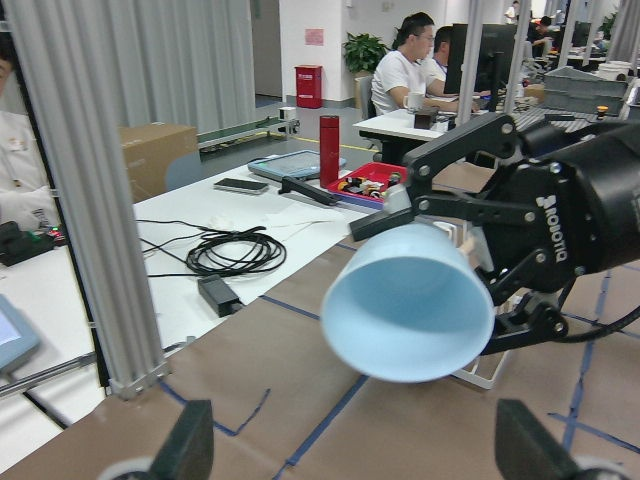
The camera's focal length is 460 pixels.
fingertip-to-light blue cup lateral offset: 1.6 inches to the right.
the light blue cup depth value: 11.5 inches.
